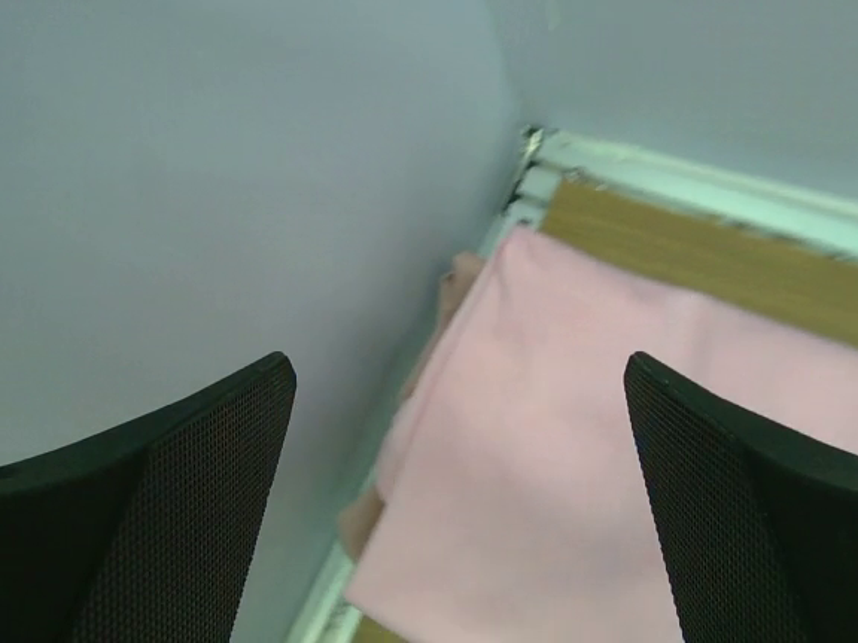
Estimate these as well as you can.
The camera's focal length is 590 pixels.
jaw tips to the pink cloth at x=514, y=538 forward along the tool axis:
13 mm.
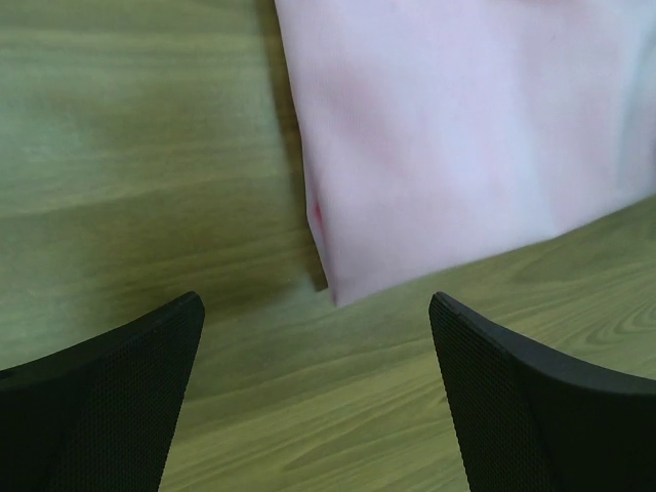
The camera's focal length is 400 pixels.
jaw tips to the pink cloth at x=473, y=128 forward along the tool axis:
80 mm.
